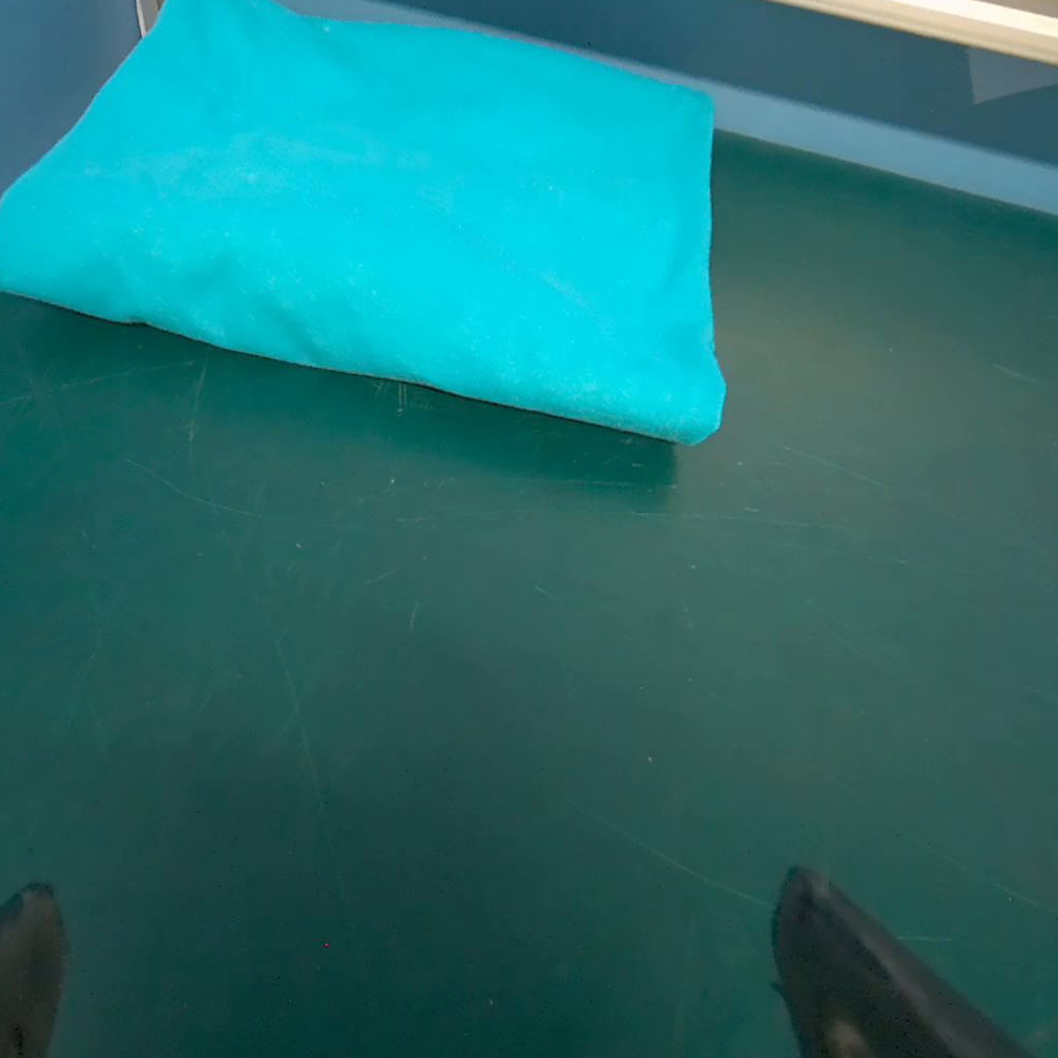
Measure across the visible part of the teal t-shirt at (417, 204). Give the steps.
True span: about 20.8 cm
Edge pixels: (80, 120), (709, 278)
Apparent span = sqrt((709 - 80)^2 + (278 - 120)^2) = 649 px
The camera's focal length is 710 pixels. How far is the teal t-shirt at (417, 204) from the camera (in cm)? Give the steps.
Depth = focal length * true span / apparent span = 710 * 20.8 / 649 = 22.8 cm
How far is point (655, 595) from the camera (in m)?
0.189
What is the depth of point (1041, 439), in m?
0.239
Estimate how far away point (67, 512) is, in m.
0.186
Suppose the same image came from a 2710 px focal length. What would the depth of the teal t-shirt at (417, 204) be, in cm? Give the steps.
Depth = focal length * true span / apparent span = 2710 * 20.8 / 649 = 86.9 cm
